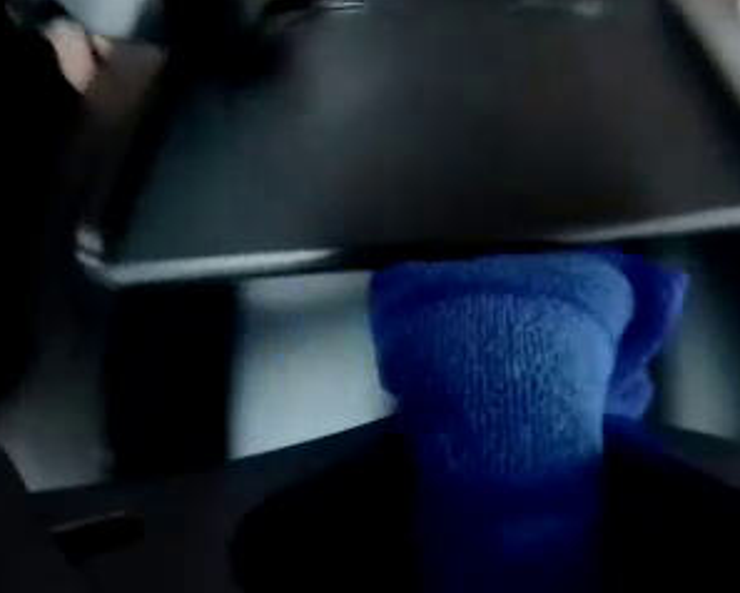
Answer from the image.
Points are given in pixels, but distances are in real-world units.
Distance of point <521, 135> relative to point <494, 437>?
Answer:
That's roughly 97 mm.
Point <521, 135> or point <494, 437>, farther from camera?
Answer:
The farther one is point <521, 135>.
How far back from the lens is point <668, 404>?
Answer:
Approximately 134 mm.
camera distance: point <250, 427> less than point <641, 203>?
Answer:
no
